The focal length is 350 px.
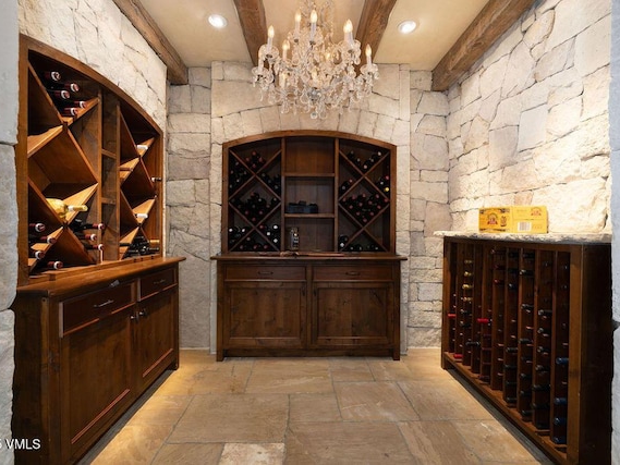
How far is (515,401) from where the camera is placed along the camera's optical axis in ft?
6.86

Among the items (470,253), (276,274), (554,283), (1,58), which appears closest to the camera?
(1,58)

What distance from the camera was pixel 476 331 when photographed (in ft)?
8.42

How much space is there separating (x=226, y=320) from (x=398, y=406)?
1.64 metres

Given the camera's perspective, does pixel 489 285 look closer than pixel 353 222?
Yes

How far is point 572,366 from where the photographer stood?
62.1 inches

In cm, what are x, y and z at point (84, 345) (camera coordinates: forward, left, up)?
(175, 112, -56)

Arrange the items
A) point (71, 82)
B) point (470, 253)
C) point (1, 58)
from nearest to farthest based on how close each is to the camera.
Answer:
point (1, 58) < point (71, 82) < point (470, 253)

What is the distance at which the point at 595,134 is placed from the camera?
185cm

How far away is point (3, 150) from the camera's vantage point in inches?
45.3

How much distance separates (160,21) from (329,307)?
108 inches

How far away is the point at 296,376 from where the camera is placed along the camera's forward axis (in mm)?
2855

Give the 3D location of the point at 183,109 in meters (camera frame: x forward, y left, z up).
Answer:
(3.51, 1.26, 1.22)

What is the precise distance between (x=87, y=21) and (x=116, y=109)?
19.7 inches

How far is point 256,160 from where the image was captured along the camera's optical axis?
3441 mm

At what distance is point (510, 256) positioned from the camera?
2139mm

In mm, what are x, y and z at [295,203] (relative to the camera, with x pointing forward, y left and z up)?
(3620, 145, 301)

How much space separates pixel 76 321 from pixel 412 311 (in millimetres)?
2918

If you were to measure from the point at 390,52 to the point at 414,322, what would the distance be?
2.63 metres

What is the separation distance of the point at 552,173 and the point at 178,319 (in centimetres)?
291

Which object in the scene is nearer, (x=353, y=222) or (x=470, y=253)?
(x=470, y=253)

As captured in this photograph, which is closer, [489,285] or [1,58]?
[1,58]

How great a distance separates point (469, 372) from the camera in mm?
2580
